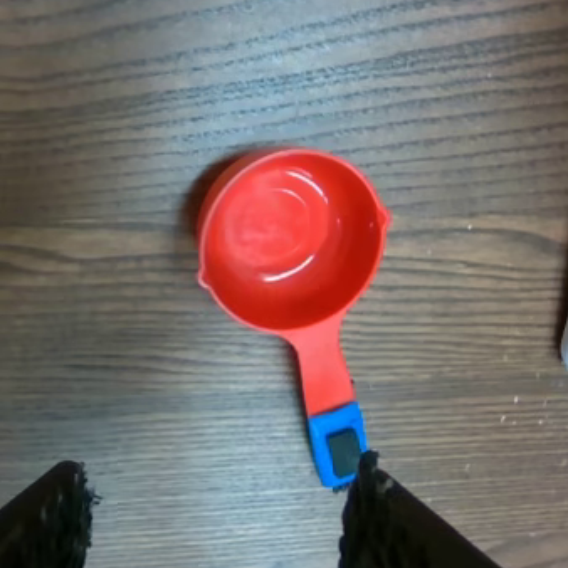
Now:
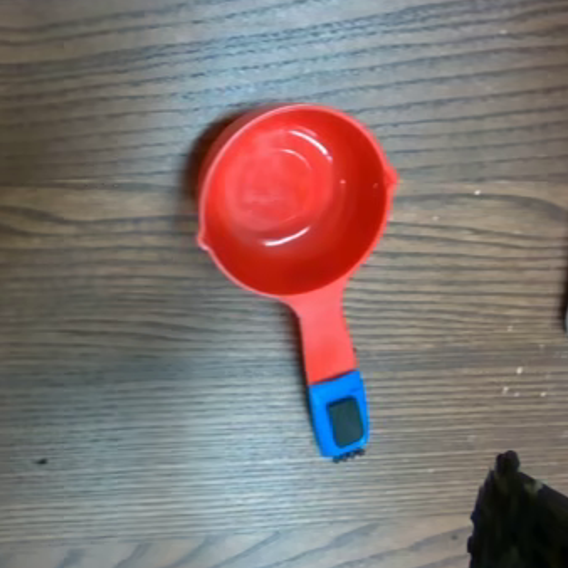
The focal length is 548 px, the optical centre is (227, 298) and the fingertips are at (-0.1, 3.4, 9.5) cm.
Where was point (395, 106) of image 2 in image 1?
[388, 146]
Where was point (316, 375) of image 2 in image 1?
[315, 407]
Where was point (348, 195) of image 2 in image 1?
[344, 233]
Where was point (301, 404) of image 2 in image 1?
[301, 434]
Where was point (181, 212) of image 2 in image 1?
[182, 250]
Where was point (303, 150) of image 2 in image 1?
[299, 190]
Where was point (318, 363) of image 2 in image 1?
[317, 396]
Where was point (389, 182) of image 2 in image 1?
[383, 220]
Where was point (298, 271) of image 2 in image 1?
[295, 306]
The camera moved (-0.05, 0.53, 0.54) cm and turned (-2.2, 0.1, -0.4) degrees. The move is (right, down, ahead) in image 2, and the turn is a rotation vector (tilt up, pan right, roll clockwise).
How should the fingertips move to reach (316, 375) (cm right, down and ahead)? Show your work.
In image 1: (315, 407)
Lens distortion: small
Corrected for the turn = (315, 407) rotated by (2.2, -0.1, 0.4) degrees = (313, 386)
Parallax in y = 386 - 375 = 11 px
Pixels from centre = 386 - 298 = 88 px
Depth = (focal length × move down - pixels from centre × move ahead) / parallax = (548 × 0.53 - 88 × 0.54) / 11 = (290.44 - 47.52) / 11 = 242.92 / 11 = 22.1 cm
Right of the camera = (x - centre x) × depth / focal length = (316 - 227) × 22.1 / 548 = 3.6 cm
Down from the camera = (y - centre y) × depth / focal length = (375 - 298) × 22.1 / 548 = 3.1 cm
Offset = (right, down, depth) - fingertips = (3.6, 3.1, 22.1) - (-0.1, 3.4, 9.5) = (3.7, -0.3, 12.6) cm
Between the fingers? no
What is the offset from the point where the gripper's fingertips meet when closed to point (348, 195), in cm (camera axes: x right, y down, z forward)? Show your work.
In image 1: (344, 233)
Lens distortion: small
Corrected for the turn = (344, 233) rotated by (2.2, -0.1, 0.4) degrees = (344, 212)
Parallax in y = 212 - 195 = 17 px
Pixels from centre = 212 - 298 = -86 px
Depth = (focal length × move down - pixels from centre × move ahead) / parallax = (548 × 0.53 - (-86) × 0.54) / 17 = (290.44 - (-46.44)) / 17 = 336.88 / 17 = 19.8 cm
Right of the camera = (x - centre x) × depth / focal length = (348 - 227) × 19.8 / 548 = 4.4 cm
Down from the camera = (y - centre y) × depth / focal length = (195 - 298) × 19.8 / 548 = -3.7 cm
Offset = (right, down, depth) - fingertips = (4.4, -3.7, 19.8) - (-0.1, 3.4, 9.5) = (4.5, -7.1, 10.3) cm
Between the fingers? no
